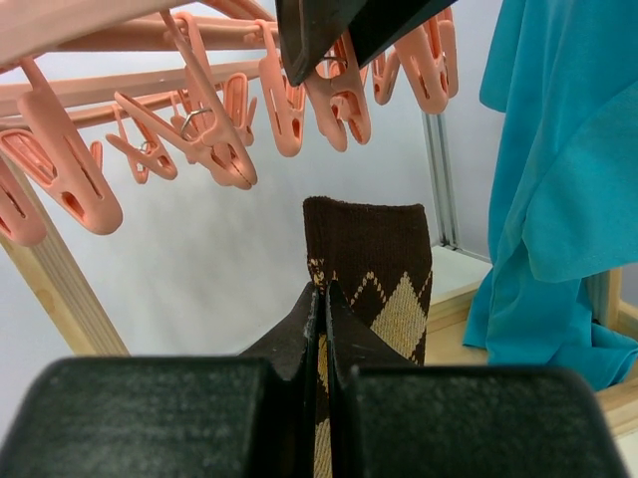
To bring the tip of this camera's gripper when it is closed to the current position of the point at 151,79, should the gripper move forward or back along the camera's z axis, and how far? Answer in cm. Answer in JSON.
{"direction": "forward", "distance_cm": 12.7}

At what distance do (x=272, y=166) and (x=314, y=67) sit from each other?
1.631 ft

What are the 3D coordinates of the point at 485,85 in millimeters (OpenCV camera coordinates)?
(219, -212, 526)

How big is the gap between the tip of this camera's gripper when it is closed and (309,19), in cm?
9.0

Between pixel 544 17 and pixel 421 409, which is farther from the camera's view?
pixel 544 17

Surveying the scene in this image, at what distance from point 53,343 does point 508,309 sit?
58.0cm

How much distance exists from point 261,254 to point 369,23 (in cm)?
53.6

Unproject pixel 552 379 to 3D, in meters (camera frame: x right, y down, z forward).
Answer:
(0.019, 0.012, 0.033)

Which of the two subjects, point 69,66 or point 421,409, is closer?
point 421,409

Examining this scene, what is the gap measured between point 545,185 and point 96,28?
0.296m

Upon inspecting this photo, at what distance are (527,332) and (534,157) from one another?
0.220 m

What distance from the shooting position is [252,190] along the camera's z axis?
617mm

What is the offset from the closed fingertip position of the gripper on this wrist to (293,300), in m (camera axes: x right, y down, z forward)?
(-0.054, 0.088, 0.550)

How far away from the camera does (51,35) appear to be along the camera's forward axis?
0.132 meters

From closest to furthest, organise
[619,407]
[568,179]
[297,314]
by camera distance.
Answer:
[297,314], [568,179], [619,407]

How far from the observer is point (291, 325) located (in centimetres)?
10.1

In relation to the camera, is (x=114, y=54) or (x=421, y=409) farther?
(x=114, y=54)

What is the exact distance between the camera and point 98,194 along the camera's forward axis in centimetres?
16.4

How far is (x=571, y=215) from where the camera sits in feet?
0.938

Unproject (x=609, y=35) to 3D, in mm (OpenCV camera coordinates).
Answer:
(176, -127, 239)

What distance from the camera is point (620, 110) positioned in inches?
9.93

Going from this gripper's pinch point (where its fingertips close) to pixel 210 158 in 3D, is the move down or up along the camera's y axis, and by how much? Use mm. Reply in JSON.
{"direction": "up", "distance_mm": 52}

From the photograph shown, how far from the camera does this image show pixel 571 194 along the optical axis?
283 millimetres

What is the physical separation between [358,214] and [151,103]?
236 millimetres

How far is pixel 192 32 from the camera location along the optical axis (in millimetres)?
167

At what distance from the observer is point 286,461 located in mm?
56

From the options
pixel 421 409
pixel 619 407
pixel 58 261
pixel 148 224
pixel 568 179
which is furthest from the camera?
pixel 148 224
